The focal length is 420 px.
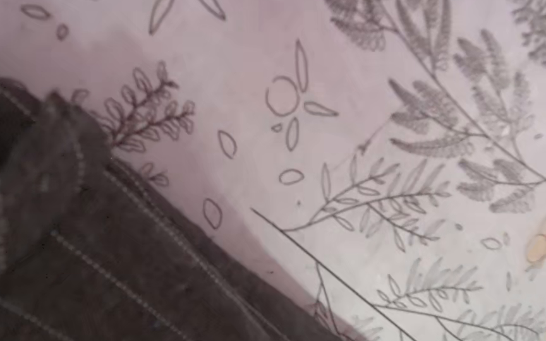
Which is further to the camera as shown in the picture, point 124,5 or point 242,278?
point 242,278

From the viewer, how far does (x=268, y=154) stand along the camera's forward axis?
0.10 m

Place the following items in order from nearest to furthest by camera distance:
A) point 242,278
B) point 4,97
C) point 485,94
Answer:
point 4,97, point 242,278, point 485,94

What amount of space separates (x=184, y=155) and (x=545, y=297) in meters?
0.14

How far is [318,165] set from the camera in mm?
104

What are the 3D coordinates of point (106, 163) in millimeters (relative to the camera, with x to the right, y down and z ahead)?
(-33, -1, 81)

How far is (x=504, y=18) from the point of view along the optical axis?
0.385ft

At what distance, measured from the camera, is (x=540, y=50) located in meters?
0.12

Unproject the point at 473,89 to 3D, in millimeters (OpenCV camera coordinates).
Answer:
(53, -19, 119)

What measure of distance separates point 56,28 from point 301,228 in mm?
67

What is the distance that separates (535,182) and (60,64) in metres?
0.14

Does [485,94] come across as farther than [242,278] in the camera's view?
Yes

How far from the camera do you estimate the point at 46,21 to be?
0.07m

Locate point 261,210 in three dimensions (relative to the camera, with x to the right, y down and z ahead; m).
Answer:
(-0.003, 0.009, 0.100)

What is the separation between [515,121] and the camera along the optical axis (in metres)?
0.13

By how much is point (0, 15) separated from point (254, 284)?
0.07m

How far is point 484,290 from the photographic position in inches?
5.50

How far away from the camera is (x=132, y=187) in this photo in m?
0.08

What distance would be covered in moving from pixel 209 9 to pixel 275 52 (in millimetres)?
16

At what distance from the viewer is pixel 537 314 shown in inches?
6.07

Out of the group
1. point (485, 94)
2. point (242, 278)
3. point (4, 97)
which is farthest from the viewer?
point (485, 94)

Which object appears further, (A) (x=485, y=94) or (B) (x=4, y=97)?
(A) (x=485, y=94)
